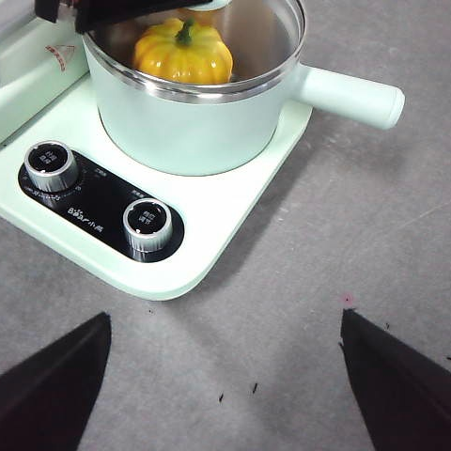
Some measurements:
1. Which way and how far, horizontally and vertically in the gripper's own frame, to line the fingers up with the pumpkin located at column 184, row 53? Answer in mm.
It's 31 mm to the left and 77 mm up.
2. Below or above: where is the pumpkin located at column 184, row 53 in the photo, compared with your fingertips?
In the photo, the pumpkin located at column 184, row 53 is above the fingertips.
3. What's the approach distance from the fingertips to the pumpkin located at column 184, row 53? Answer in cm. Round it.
25 cm or so.
